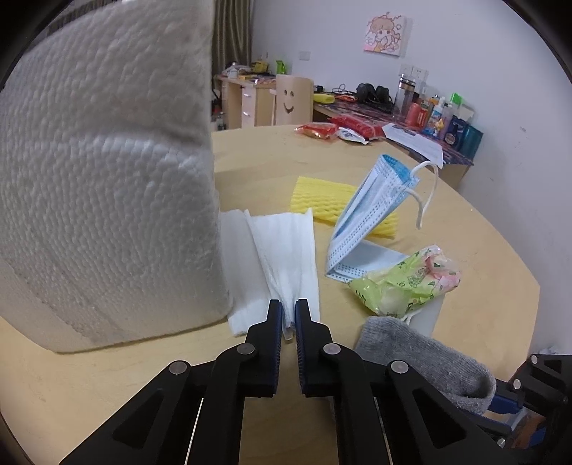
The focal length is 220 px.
Q: Camera-to-spot at <440, 291> range? Answer in a sentence.
A: The spot at <440, 291> lies at roughly 12.5 centimeters from the camera.
Q: Depth estimate for the spot at <201, 232>, please. Answer in a sentence.
A: The depth of the spot at <201, 232> is 7.9 centimeters.
Q: Determine whether the spot at <215, 110> is positioned farther from the camera than the spot at <164, 261>.
A: Yes
Q: farther from camera: the spot at <358, 250> than the spot at <264, 113>?
A: No
